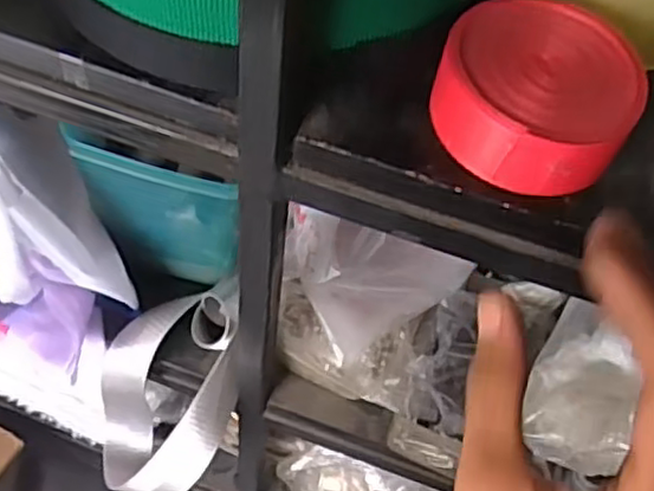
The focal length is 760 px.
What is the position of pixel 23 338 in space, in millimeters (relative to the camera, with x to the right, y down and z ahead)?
(-208, 64, 518)

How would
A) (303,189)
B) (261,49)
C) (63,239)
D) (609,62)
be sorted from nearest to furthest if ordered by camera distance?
(261,49), (609,62), (303,189), (63,239)

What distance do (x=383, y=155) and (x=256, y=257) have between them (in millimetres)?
101

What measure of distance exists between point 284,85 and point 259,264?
0.392ft

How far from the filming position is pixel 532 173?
11.26 inches

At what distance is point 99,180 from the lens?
1.622 feet

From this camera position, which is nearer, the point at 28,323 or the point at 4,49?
the point at 4,49

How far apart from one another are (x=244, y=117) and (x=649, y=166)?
16.6cm

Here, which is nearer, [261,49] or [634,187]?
[261,49]

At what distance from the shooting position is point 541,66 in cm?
29.4

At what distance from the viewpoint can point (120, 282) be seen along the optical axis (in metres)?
0.505

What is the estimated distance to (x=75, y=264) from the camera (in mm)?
472

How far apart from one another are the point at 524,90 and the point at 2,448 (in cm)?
64.2

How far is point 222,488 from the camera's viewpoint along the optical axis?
0.764m

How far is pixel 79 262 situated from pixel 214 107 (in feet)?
0.678

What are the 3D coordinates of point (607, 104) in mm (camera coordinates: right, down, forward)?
(104, -52, 288)

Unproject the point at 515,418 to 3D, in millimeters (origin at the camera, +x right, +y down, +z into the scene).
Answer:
(59, 54, 241)

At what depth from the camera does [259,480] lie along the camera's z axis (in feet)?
2.433

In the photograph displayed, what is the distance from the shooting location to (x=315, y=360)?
0.493 m

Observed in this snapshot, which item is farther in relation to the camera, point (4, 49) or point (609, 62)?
point (4, 49)

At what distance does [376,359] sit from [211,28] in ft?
0.868

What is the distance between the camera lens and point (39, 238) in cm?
45.3

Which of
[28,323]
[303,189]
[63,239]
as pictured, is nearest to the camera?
[303,189]
